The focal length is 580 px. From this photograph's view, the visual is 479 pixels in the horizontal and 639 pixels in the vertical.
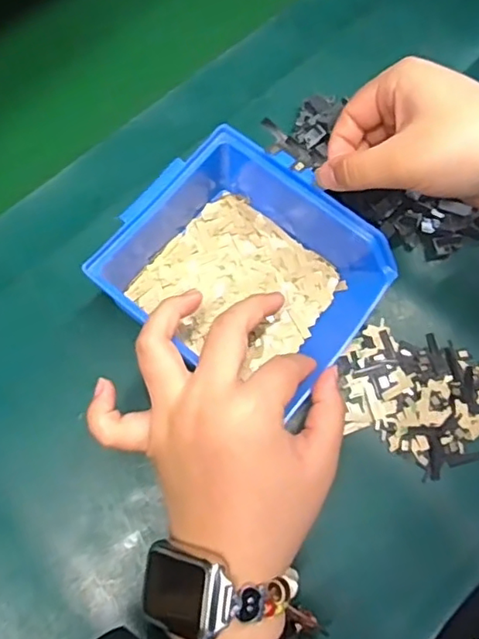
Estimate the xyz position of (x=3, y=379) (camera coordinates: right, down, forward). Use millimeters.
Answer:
(-139, 35, 350)

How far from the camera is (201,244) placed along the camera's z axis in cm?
37.2

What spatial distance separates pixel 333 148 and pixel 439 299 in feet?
0.42

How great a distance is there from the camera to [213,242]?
0.37 meters

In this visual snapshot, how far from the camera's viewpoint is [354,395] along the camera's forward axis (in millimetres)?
354

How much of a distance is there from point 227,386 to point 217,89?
0.24m

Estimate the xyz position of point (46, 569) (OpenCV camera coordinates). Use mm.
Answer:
(-105, 135, 330)

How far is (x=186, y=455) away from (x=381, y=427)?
0.14 m

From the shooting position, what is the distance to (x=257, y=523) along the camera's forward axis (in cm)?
26.0

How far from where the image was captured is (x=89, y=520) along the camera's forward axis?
0.34m

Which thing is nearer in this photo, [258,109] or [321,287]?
[321,287]

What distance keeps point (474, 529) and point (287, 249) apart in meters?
0.20

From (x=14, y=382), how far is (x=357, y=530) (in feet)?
0.71

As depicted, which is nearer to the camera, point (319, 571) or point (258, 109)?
point (319, 571)

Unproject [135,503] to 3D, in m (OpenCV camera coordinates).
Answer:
(-0.059, 0.103, 0.340)

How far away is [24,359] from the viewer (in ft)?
1.16

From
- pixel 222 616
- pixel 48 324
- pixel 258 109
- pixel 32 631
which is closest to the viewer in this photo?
pixel 222 616

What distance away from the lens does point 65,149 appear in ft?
1.44

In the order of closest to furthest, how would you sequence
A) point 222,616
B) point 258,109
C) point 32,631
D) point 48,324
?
point 222,616
point 32,631
point 48,324
point 258,109

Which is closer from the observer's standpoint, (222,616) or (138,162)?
(222,616)

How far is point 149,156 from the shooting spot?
1.280ft

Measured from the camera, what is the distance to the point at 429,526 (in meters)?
0.34

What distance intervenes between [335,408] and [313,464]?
35 mm
